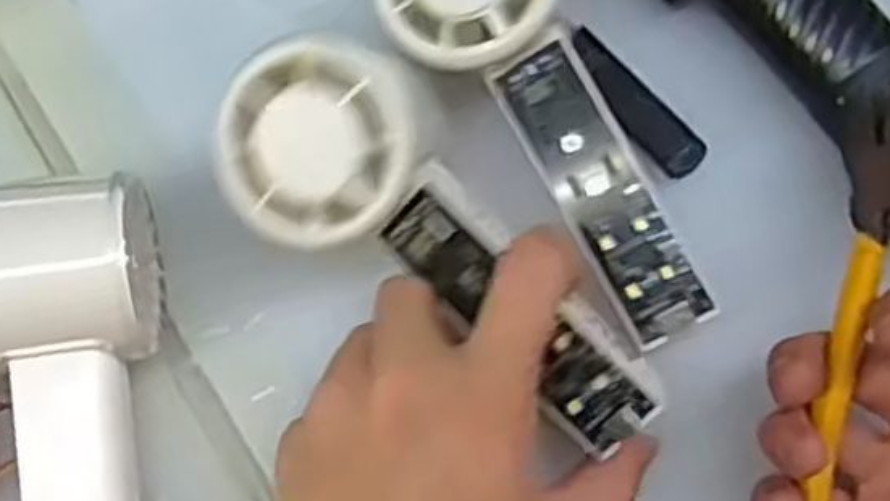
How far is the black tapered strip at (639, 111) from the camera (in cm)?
35.2
